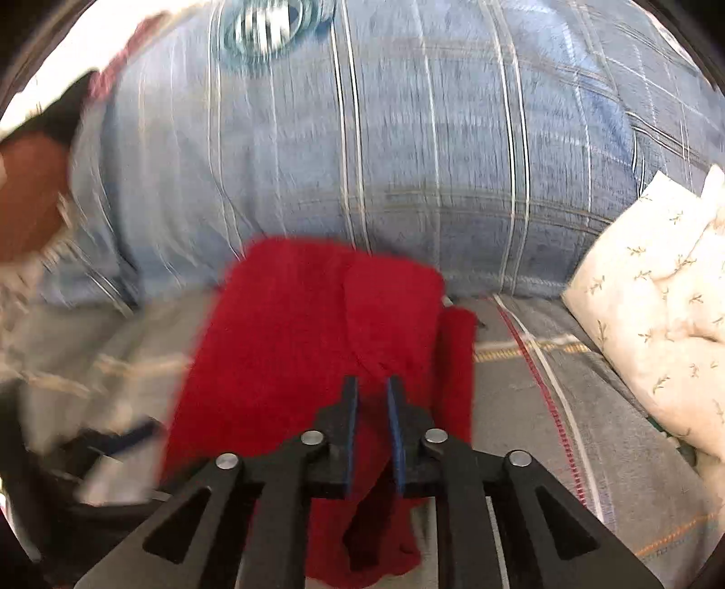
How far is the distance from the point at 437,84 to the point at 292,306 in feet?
0.714

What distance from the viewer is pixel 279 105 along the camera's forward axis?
210 millimetres

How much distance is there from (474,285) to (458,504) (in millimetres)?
228

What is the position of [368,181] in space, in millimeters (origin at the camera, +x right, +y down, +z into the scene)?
(1, -116, 235)

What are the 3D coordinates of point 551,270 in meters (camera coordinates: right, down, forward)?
(0.175, -0.037, 0.224)

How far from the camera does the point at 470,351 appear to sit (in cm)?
20.3

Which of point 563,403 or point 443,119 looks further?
point 443,119

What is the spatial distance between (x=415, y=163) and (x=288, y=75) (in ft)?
0.508

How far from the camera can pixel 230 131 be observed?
8.93 inches

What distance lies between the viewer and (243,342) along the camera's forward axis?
0.181m

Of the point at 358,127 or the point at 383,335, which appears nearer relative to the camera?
the point at 383,335

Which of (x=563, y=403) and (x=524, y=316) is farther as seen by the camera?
(x=524, y=316)

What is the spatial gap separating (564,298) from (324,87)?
0.992 feet

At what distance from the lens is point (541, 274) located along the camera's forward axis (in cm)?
22.9

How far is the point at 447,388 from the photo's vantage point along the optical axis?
0.180 meters

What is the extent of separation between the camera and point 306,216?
0.263m

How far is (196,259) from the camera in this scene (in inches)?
12.26

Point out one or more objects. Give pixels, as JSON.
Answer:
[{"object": "white floral pillow", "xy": [657, 308]}]
